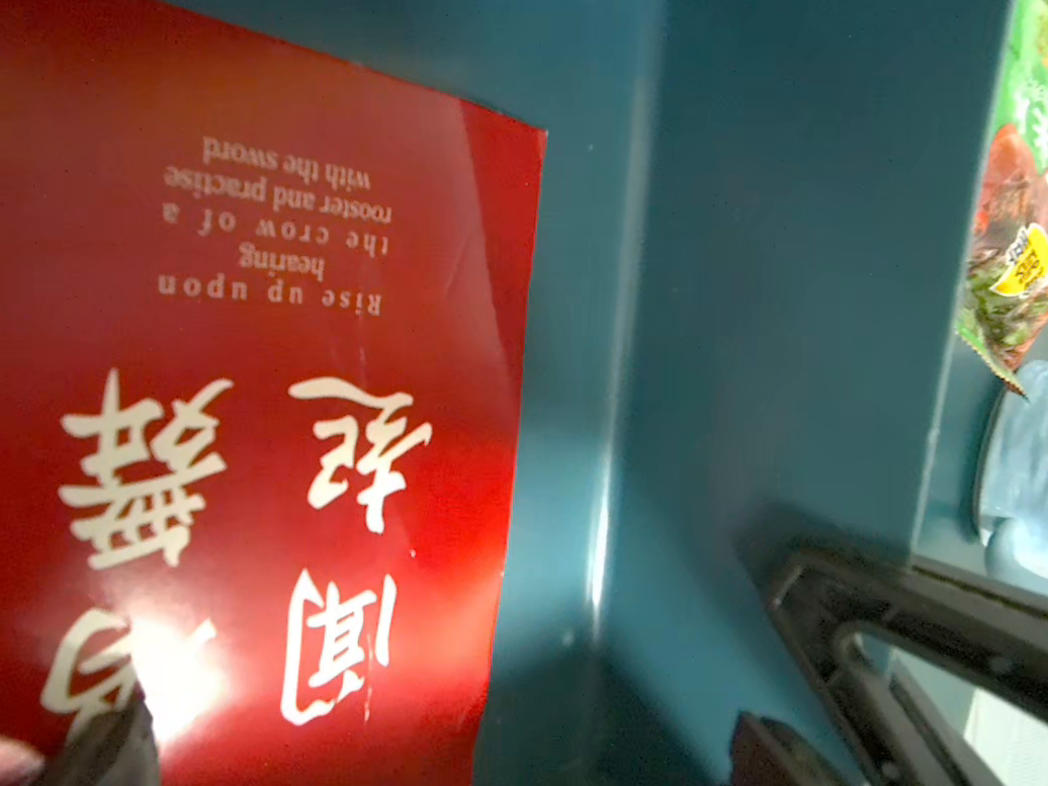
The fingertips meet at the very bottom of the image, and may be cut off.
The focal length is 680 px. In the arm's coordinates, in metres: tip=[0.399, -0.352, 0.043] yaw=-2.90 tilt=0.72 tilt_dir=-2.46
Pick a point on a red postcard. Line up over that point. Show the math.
Red postcard: pixel (179, 247)
Spot straight below the gripper: (353, 675)
Error right in the picture ≈ -0.024 m
Error up in the picture ≈ 0.067 m
Picture right, in the arm's axes = (cos(yaw), sin(yaw)) = (cos(-2.90), sin(-2.90)) = (-0.971, -0.239)
Picture up, in the arm's axes = (-sin(yaw), cos(yaw)) = (0.239, -0.971)
Move = error right · picture right + error up · picture up = -0.024 · (-0.971, -0.239) + 0.067 · (0.239, -0.971) = (0.039, -0.059) m
Goal = tip + move = (0.399, -0.352) + (0.039, -0.059) = (0.438, -0.411) m
Distance to move = √(0.039² + (-0.059)²) = 0.071 m
Lined up already (within 0.02 m)? 0.071 ≥ 0.02, so no
